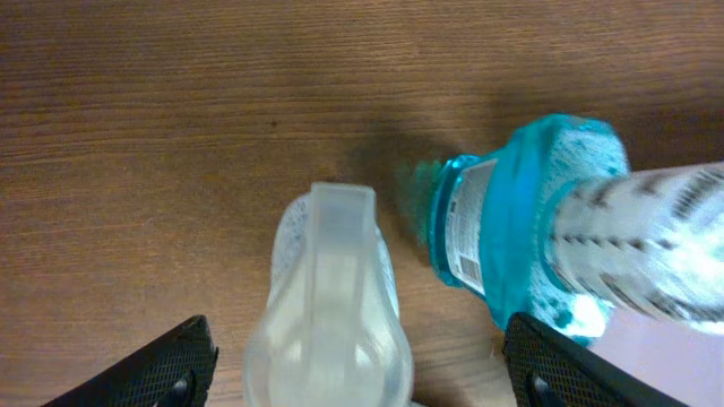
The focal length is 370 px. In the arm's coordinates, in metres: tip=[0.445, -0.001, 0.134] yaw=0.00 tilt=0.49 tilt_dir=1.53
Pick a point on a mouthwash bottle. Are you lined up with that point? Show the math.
Mouthwash bottle: pixel (569, 236)
Spot straight below the gripper: (357, 264)
Error right in the image ≈ 0.052 m
Error up in the image ≈ 0.026 m
Image right, in the arm's axes = (cos(yaw), sin(yaw)) = (cos(0.00), sin(0.00)) = (1.000, 0.000)
Image up, in the arm's axes = (-sin(yaw), cos(yaw)) = (0.000, 1.000)
Move = error right × image right + error up × image up = 0.052 × (1.000, 0.000) + 0.026 × (0.000, 1.000) = (0.052, 0.026) m
Goal = tip + move = (0.445, -0.001) + (0.052, 0.026) = (0.497, 0.025) m
Distance to move = √(0.052² + 0.026²) = 0.058 m
Lined up (within 0.02 m)? 0.058 ≥ 0.02, so no
